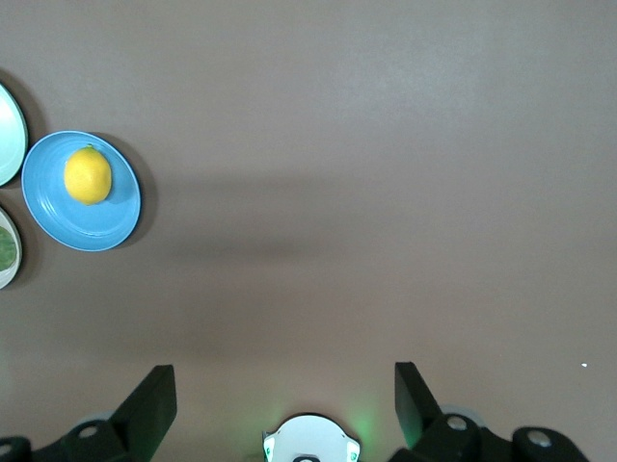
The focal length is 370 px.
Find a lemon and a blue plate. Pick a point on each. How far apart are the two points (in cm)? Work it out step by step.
Lemon: at (87, 168), depth: about 55.2 cm
Blue plate: at (93, 228), depth: about 62.7 cm
Gap in the image plane: about 9.5 cm
Depth gap = 62.7 - 55.2 = 7.5 cm
Total distance = sqrt(gap in the image plane^2 + depth gap^2) = sqrt(9.5^2 + 7.5^2) = 12.1 cm
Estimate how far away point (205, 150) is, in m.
0.591
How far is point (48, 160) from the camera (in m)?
0.597
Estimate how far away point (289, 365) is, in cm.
69.2
